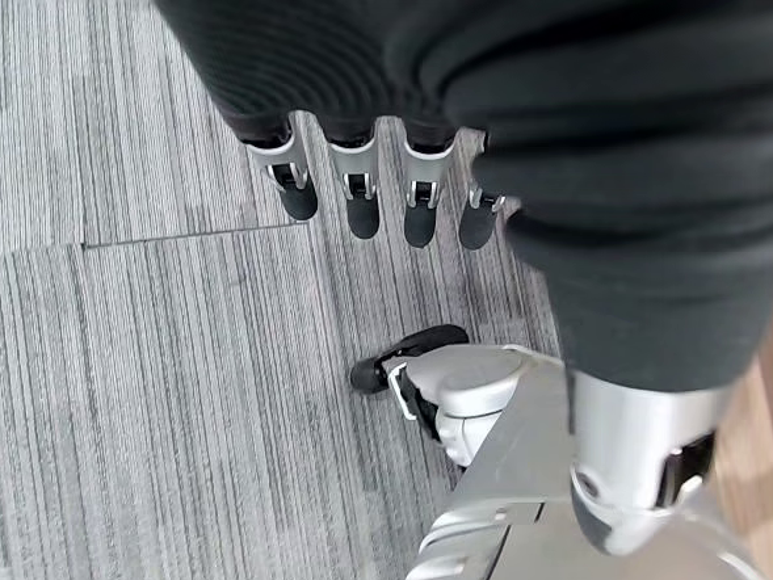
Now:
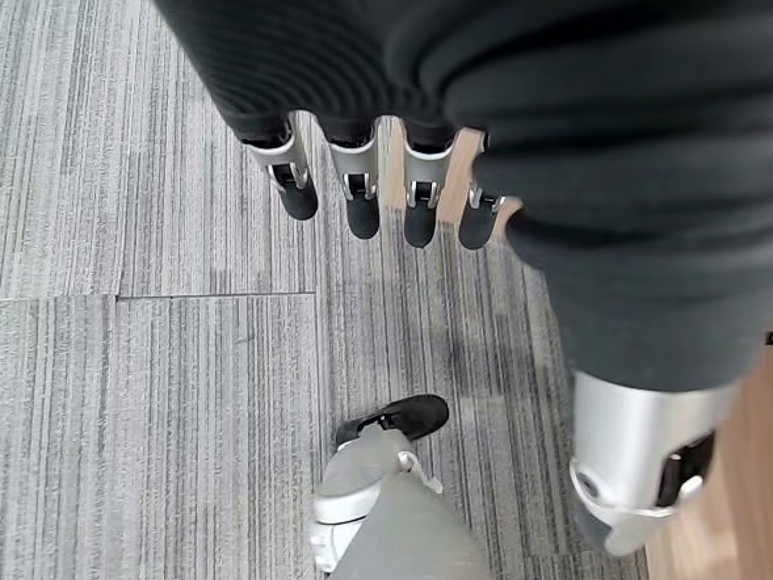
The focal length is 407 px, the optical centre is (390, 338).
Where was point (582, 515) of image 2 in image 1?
on the gripper
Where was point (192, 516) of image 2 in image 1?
[206, 473]
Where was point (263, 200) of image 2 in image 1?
hidden
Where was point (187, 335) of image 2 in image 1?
[169, 282]
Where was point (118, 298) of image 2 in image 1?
[85, 247]
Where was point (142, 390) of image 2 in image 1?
[129, 346]
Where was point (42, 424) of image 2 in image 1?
[24, 394]
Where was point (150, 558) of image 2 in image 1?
[167, 520]
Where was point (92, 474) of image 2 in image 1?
[89, 441]
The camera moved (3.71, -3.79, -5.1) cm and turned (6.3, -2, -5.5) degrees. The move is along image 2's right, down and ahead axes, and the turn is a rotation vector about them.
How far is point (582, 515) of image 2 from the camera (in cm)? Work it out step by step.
In image 1: it moves with the camera, so can't triangulate
Depth by eye ≈ 9.3 cm
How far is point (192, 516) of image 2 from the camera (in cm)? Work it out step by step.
In image 1: (206, 473)
Lens distortion: small
With the camera's turn undone = (206, 473) rotated by (-6.3, 2, 5.5) degrees = (201, 504)
Shift in y = 504 - 516 = -12 px
Pixels from centre = 504 - 338 = 166 px
Depth = (focal length * move down - pixels from centre * move ahead) / shift = (407 * (-3.79) - 166 * (-5.1)) / (-12) = (-1542.53 - (-846.6)) / (-12) = -695.93 / (-12) = 58.0 cm
